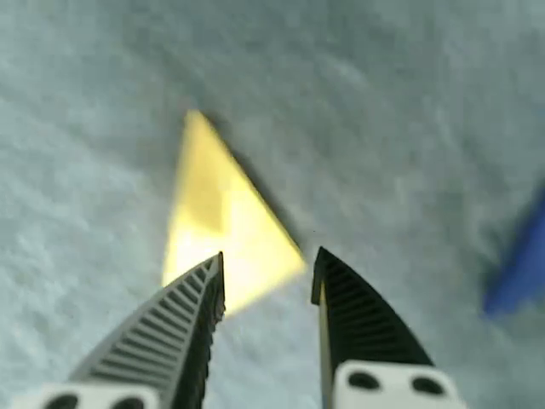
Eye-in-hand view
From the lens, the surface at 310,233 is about 0.14m away.
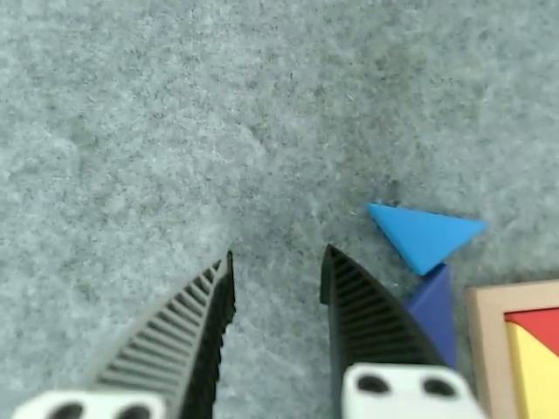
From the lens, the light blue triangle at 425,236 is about 0.15m away.
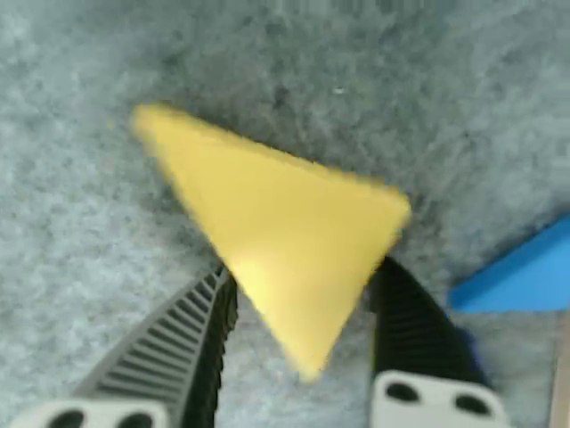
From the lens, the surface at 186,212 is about 0.10m away.
